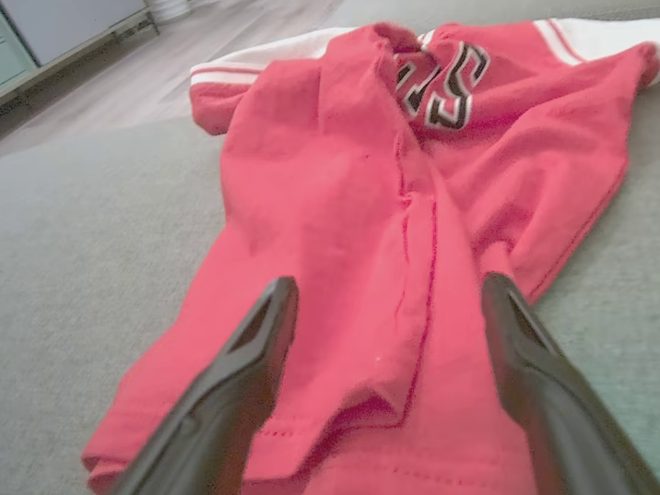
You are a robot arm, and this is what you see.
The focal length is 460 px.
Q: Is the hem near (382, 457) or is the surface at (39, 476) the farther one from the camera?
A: surface at (39, 476)
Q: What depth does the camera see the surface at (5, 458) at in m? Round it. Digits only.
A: 0.19
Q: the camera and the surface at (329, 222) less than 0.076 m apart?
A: no
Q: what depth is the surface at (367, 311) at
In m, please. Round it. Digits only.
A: 0.14
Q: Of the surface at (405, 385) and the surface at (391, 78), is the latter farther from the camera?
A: yes
